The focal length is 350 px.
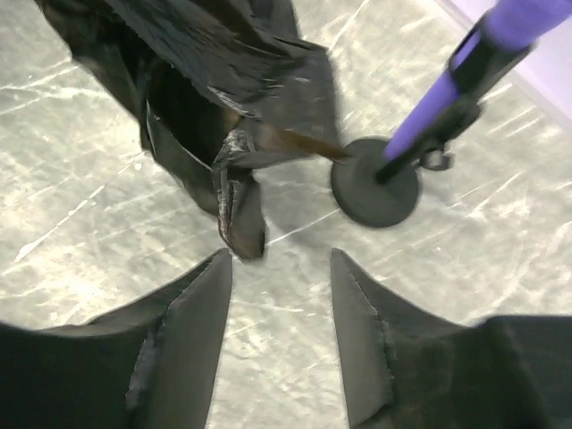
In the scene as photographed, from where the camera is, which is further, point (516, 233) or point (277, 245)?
point (516, 233)

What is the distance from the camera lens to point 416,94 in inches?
18.76

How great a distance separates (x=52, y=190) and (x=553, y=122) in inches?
25.98

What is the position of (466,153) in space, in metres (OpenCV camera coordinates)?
(0.232, -0.080, 0.468)

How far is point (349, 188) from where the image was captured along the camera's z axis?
0.42 metres

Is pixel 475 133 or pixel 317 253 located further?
pixel 475 133

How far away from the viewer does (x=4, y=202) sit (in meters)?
0.37

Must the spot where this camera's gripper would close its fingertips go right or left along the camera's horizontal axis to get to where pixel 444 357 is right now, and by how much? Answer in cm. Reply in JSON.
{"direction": "right", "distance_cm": 2.4}

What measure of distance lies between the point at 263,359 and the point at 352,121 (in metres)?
0.30

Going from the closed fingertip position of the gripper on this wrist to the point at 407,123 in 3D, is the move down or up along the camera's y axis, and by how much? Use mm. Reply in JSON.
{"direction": "up", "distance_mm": 107}

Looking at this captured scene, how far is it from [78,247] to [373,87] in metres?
0.41

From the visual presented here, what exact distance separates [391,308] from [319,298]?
32.4 centimetres

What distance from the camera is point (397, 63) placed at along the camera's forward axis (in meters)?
0.48

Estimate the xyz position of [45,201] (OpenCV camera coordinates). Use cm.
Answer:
(-26.8, -1.2, 37.6)

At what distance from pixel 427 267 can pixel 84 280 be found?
38.7cm

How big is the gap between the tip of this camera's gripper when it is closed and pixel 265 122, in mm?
71

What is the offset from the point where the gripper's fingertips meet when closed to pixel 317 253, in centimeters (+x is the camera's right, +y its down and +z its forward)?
(3.4, 2.9, 25.9)

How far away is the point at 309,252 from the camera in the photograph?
407mm

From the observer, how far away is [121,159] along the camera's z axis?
15.65 inches

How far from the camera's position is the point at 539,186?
0.47 meters

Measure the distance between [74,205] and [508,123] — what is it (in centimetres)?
56.5

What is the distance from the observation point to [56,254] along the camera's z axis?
0.37 m

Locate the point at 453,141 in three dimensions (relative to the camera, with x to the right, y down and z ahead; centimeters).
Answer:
(21.6, -9.5, 46.9)

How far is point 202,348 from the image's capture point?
0.10 meters

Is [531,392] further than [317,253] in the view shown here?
No

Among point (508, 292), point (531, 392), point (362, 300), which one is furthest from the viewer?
point (508, 292)

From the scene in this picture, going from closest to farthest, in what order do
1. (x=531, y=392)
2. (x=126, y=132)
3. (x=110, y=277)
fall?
(x=531, y=392) → (x=110, y=277) → (x=126, y=132)
